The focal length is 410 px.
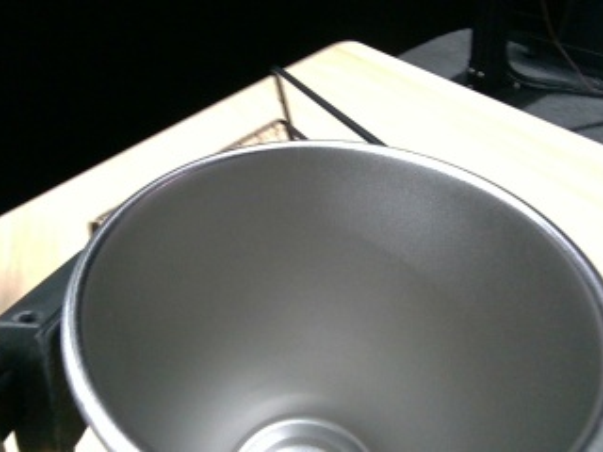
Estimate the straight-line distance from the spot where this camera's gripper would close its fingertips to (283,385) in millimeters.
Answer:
36

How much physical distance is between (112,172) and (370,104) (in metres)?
0.283

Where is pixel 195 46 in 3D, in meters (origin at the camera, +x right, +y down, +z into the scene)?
(-0.245, -0.414, 0.922)

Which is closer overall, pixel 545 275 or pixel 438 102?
pixel 545 275

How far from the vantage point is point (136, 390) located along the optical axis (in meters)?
0.078

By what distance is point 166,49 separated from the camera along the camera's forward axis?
0.889 m

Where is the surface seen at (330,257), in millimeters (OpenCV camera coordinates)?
(7, 8, 103)

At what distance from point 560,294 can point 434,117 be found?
1.050ft

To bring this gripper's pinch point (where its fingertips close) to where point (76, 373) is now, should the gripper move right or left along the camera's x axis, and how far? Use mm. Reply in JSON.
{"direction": "left", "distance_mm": 30}

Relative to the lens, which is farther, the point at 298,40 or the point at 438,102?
the point at 298,40

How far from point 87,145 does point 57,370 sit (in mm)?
971

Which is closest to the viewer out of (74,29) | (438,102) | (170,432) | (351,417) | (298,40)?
(170,432)

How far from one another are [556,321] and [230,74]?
103.7 cm

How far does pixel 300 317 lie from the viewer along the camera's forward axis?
0.353 ft

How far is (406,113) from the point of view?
38.1cm

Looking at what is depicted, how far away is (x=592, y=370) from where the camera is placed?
6.3 centimetres

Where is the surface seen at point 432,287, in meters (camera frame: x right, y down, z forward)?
(0.029, 0.014, 0.095)

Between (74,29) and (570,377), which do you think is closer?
(570,377)

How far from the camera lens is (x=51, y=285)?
6.8cm

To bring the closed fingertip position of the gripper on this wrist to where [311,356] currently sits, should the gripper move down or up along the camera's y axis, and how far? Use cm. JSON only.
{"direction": "down", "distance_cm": 2.7}

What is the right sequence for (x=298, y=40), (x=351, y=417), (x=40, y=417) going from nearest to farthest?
(x=40, y=417) < (x=351, y=417) < (x=298, y=40)

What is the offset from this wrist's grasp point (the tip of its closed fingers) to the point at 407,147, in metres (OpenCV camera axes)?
(0.088, -0.074, 0.236)

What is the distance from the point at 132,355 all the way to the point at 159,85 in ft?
3.146

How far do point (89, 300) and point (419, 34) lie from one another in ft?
4.666

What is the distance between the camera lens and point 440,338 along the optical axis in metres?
0.095

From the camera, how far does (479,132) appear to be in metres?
0.341

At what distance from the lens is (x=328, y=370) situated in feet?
0.366
